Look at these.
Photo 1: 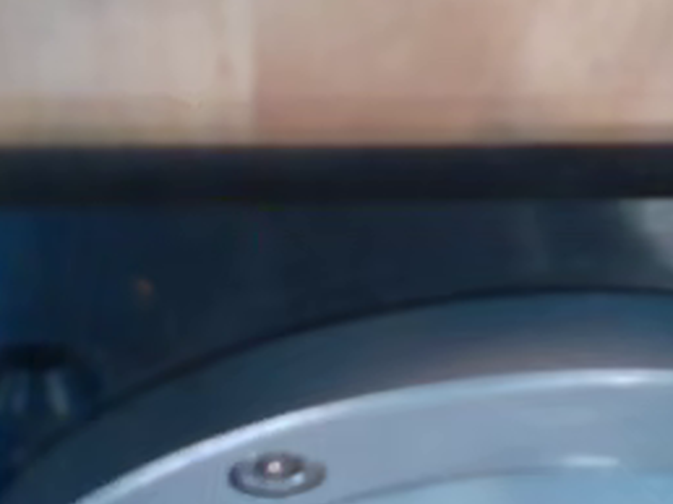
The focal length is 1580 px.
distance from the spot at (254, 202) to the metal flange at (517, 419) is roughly 3 cm
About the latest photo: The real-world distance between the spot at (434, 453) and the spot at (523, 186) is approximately 3 cm.
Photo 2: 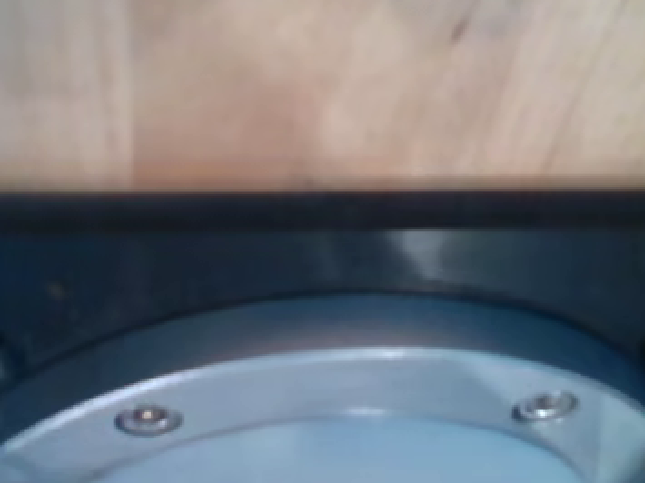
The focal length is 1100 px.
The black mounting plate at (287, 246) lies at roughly 13 cm from the camera.
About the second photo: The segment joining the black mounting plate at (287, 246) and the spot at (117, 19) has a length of 4 cm.
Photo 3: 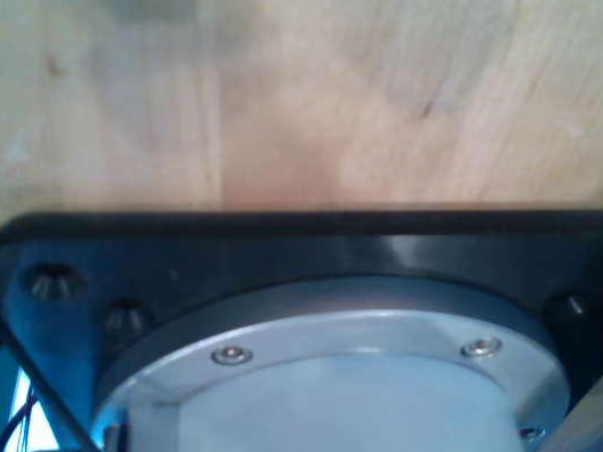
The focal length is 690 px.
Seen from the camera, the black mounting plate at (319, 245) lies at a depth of 13 cm.
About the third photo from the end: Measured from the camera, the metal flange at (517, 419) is 14 cm away.
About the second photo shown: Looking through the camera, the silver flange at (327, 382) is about 14 cm away.
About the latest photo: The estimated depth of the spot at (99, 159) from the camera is 11 cm.
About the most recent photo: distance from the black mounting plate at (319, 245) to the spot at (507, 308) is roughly 5 cm
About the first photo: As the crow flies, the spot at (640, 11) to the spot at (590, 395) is 4 cm.
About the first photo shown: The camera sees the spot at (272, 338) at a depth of 14 cm.
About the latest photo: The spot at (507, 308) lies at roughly 15 cm from the camera.
